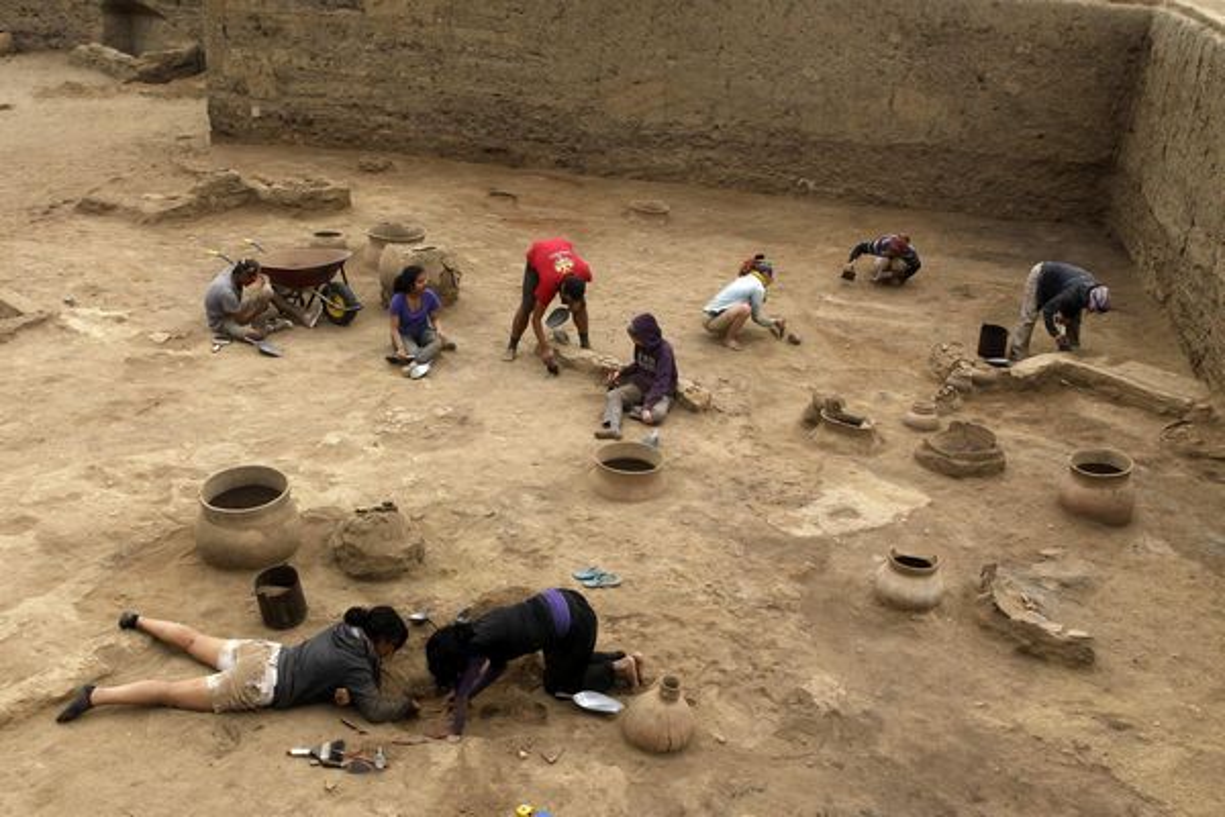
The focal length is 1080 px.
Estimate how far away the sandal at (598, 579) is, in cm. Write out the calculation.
Endpoints: (576, 579), (621, 579)
True size ≈ 24.3 cm
Size in pixels = 621 − 576 = 45 px
Depth = focal length × true size ÷ size in pixels = 1080 × 24.3 ÷ 45 = 583.2 cm
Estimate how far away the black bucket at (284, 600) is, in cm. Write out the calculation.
Endpoints: (271, 566), (289, 629)
True size ≈ 31.8 cm
Size in pixels = √((289 − 271)² + (629 − 566)²) = 66 px
Depth = focal length × true size ÷ size in pixels = 1080 × 31.8 ÷ 66 = 520.4 cm
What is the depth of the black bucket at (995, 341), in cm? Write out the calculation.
Endpoints: (992, 323), (992, 359)
True size ≈ 30.4 cm
Size in pixels = 359 − 323 = 36 px
Depth = focal length × true size ÷ size in pixels = 1080 × 30.4 ÷ 36 = 912.0 cm
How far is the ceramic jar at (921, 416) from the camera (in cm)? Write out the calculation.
Endpoints: (901, 418), (941, 418)
True size ≈ 28.8 cm
Size in pixels = 941 − 901 = 40 px
Depth = focal length × true size ÷ size in pixels = 1080 × 28.8 ÷ 40 = 777.6 cm
